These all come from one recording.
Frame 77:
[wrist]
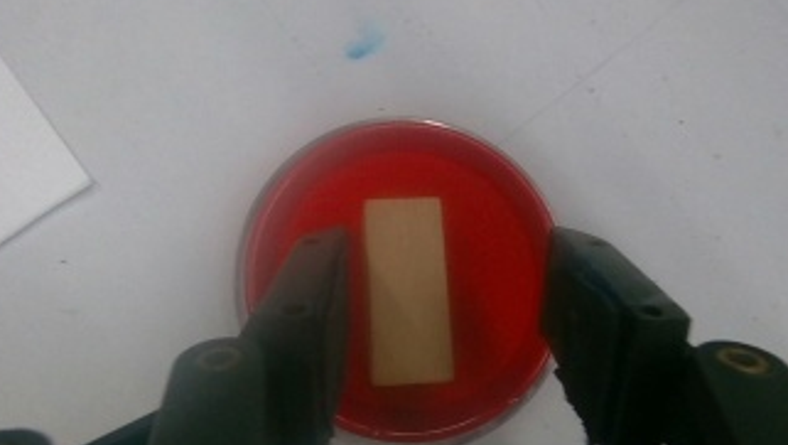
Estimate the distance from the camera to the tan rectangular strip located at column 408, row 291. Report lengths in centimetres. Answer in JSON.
{"value_cm": 8.7}
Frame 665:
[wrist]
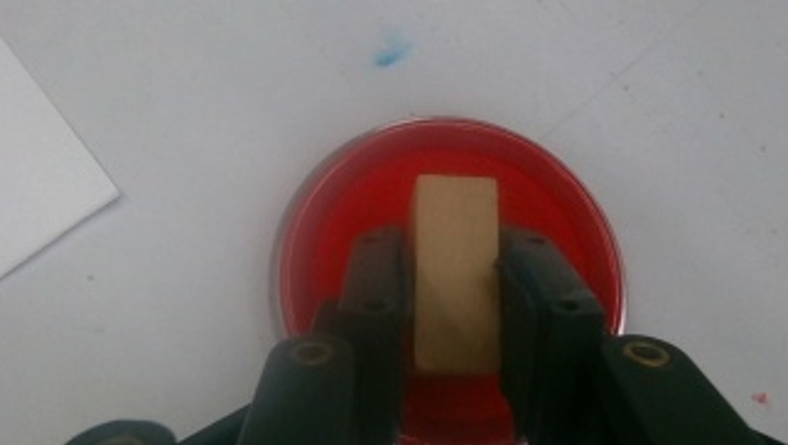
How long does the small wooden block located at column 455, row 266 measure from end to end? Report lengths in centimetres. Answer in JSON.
{"value_cm": 3.3}
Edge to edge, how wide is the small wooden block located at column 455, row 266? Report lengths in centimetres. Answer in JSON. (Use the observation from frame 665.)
{"value_cm": 1.4}
